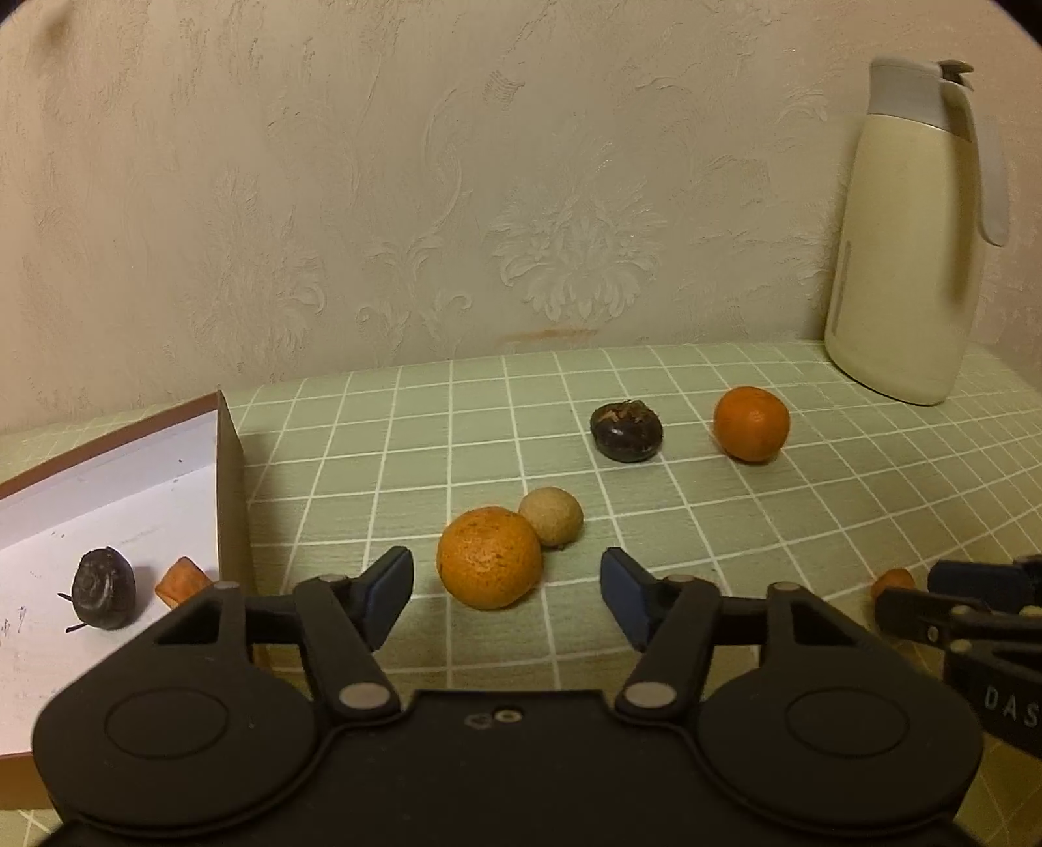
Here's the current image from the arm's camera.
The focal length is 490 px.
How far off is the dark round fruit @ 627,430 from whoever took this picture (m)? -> 0.245 m.
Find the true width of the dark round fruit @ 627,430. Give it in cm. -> 3.8 cm.
